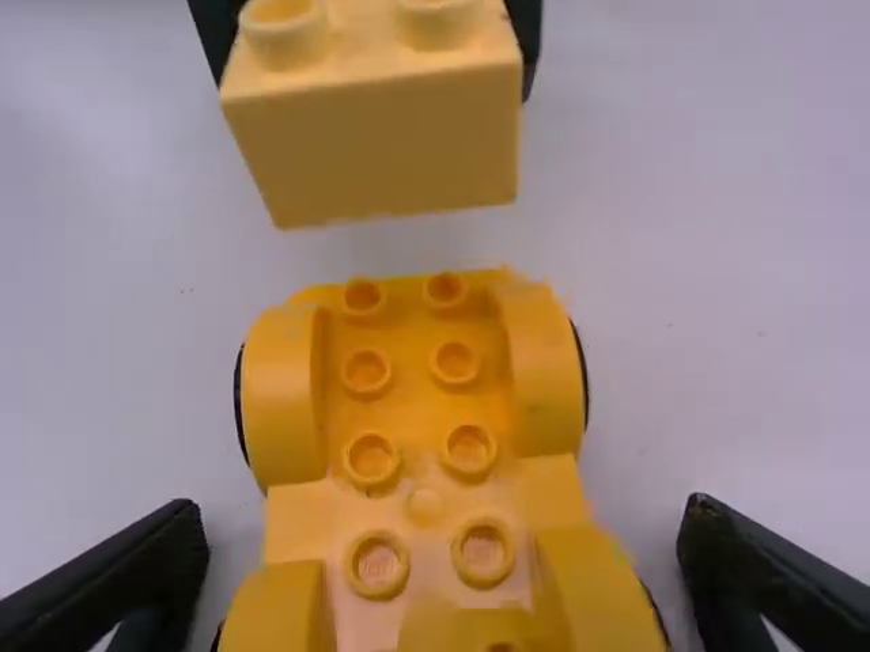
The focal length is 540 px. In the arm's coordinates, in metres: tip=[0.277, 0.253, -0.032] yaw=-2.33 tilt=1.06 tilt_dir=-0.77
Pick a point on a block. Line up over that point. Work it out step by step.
Block: at (370, 107)
Where the gripper would land: (440, 527)
Offset right in the image ~ -0.008 m
Offset up in the image ~ 0.028 m
Image right, in the arm's axes = (cos(yaw), sin(yaw)) = (cos(-2.33), sin(-2.33)) = (-0.688, -0.725)
Image up, in the arm's axes = (-sin(yaw), cos(yaw)) = (0.725, -0.688)
Move = offset right * image right + offset up * image up = -0.008 * (-0.688, -0.725) + 0.028 * (0.725, -0.688) = (0.026, -0.013) m
New position = tip + move = (0.277, 0.253) + (0.026, -0.013) = (0.303, 0.240) m
Distance to move = sqrt(0.026**2 + (-0.013)**2) = 0.029 m
Lined up before moving (within 0.02 m)? 0.029 >= 0.02, so no
